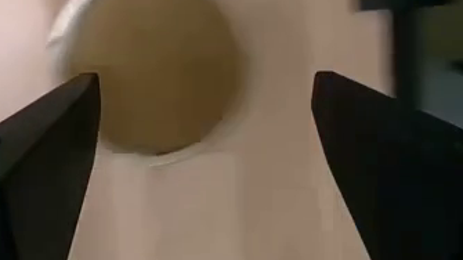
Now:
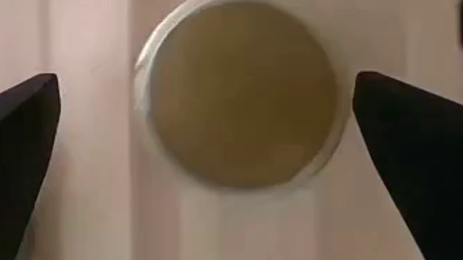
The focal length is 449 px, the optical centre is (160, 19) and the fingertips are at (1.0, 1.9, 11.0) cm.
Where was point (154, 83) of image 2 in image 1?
[71, 57]
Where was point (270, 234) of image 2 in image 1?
[191, 191]
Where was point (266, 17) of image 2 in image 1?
out of view
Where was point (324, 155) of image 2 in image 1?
[232, 113]
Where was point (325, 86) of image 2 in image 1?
[229, 51]
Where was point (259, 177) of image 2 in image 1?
[177, 140]
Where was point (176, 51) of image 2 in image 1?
[91, 25]
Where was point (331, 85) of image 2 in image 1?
[233, 49]
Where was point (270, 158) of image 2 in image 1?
[186, 121]
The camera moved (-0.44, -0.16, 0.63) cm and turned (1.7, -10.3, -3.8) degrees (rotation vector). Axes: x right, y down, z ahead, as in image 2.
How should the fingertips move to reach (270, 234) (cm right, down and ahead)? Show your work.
In image 1: (191, 191)
Lens distortion: too large to triangulate
Depth ≈ 22.3 cm
Right of the camera = (x − centre x) × depth ÷ focal length = (270 − 160) × 22.3 ÷ 449 = 5.5 cm
Down from the camera = (y − centre y) × depth ÷ focal length = (234 − 19) × 22.3 ÷ 449 = 10.7 cm
From the fingertips = (right, down, depth) − fingertips = (5.5, 10.7, 22.3) − (1.0, 1.9, 11.0) = (4.5, 8.8, 11.3) cm
Would closing now pinch that exact spot? no
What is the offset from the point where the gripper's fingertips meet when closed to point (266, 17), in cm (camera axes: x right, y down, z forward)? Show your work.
In image 1: out of view, so can't triangulate
Depth ≈ 11.6 cm
Right of the camera = (x − centre x) × depth ÷ focal length = (266 − 160) × 11.6 ÷ 449 = 2.7 cm
Down from the camera = (y − centre y) × depth ÷ focal length = (17 − 19) × 11.6 ÷ 449 = -0.1 cm
From the fingertips = (right, down, depth) − fingertips = (2.7, -0.1, 11.6) − (1.0, 1.9, 11.0) = (1.7, -2.0, 0.6) cm
Would closing now pinch that exact spot? maybe
